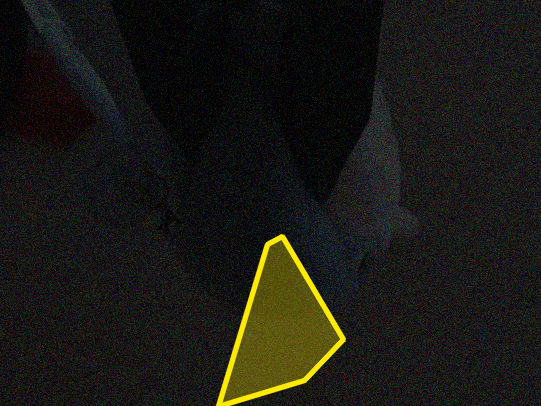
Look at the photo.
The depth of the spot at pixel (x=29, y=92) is 0.165 metres.
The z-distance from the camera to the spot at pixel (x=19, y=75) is 0.162 metres.
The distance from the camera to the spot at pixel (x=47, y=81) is 0.167 metres.
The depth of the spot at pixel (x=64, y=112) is 0.171 metres.
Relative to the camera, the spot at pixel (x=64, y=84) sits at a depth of 0.169 metres.
